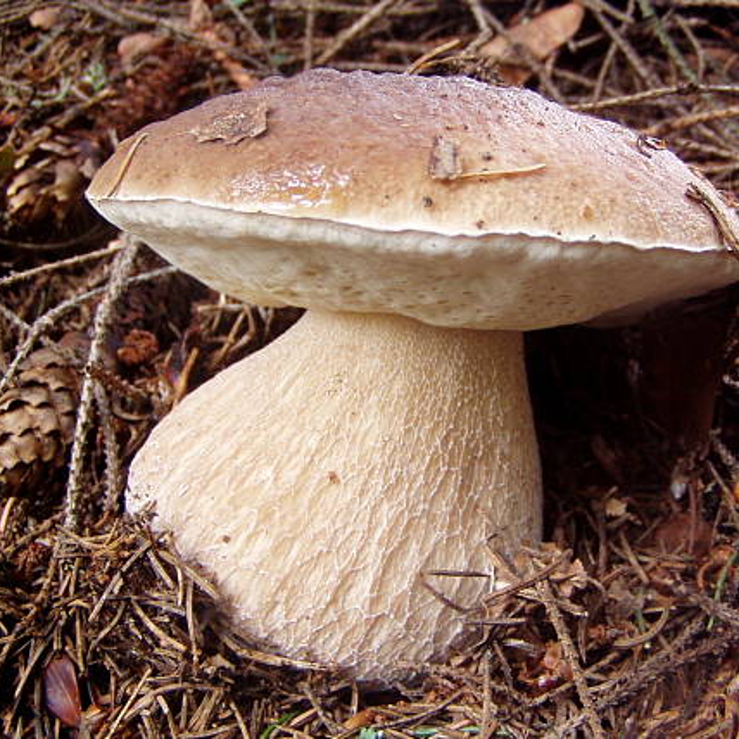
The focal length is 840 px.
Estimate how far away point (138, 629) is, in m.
0.198
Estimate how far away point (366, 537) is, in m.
0.195
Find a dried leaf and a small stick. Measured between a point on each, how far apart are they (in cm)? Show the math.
Dried leaf: pixel (63, 691), depth ≈ 19.4 cm
Small stick: pixel (92, 384), depth ≈ 22.9 cm
Difference in the image plane ≈ 7.0 cm
Depth difference = 22.9 − 19.4 = 3.5 cm
Distance = √(difference in the image plane² + depth difference²) = √(7.0² + 3.5²) = 7.8 cm
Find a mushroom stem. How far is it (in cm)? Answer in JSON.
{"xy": [353, 484], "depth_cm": 19.7}
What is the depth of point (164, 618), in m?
0.197
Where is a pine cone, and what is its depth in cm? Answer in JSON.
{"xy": [31, 422], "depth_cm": 22.6}
